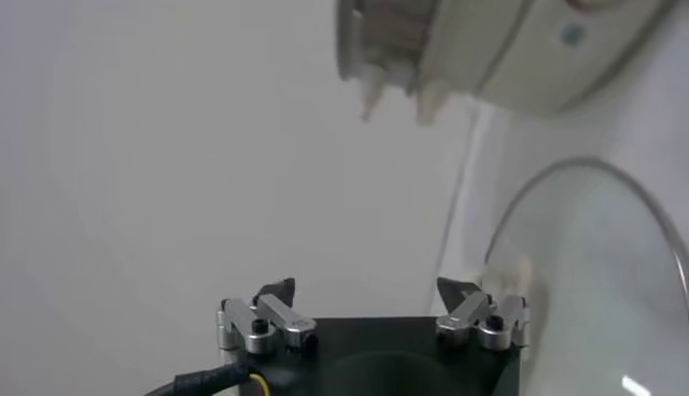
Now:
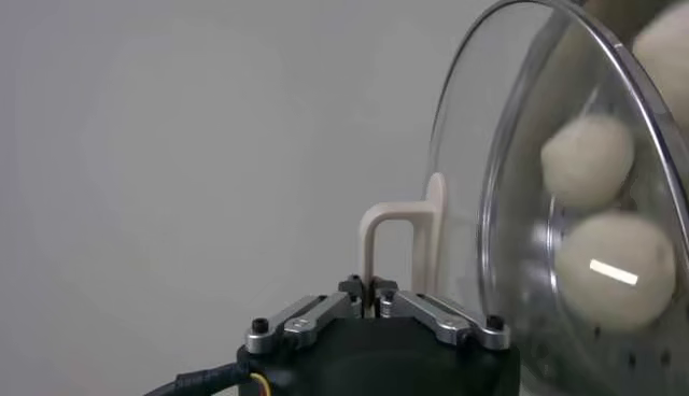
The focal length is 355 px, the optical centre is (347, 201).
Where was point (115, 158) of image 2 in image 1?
[87, 70]
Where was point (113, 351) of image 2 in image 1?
[75, 253]
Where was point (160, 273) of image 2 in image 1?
[121, 175]
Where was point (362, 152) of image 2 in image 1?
[292, 59]
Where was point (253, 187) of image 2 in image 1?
[202, 93]
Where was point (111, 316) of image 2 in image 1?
[75, 218]
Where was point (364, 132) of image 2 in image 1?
[294, 43]
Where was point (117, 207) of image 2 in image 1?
[86, 113]
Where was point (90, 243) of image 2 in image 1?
[61, 147]
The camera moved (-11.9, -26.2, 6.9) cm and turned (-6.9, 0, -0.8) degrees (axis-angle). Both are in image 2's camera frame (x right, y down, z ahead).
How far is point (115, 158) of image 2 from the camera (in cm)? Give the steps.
Match in image 1: (87, 70)
Lens distortion: small
Without the rotation = (87, 70) rotated by (6.9, 0, 0.8) degrees = (75, 15)
Shift in y = 15 - 158 = -143 px
Pixels from centre = 15 - 201 = -186 px
Depth = (focal length * move down - pixels from centre * move ahead) / shift = (355 * (-26.2) - (-186) * 6.9) / (-143) = (-9301 - (-1283.4)) / (-143) = -8017.6 / (-143) = 56.1 cm
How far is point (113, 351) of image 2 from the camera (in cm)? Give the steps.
Match in image 1: (75, 253)
Lens distortion: small
Without the rotation = (75, 253) rotated by (6.9, 0, 0.8) degrees = (77, 206)
Shift in y = 206 - 351 = -145 px
Pixels from centre = 206 - 201 = 5 px
Depth = (focal length * move down - pixels from centre * move ahead) / shift = (355 * (-26.2) - 5 * 6.9) / (-145) = (-9301 - 34.5) / (-145) = -9335.5 / (-145) = 64.4 cm
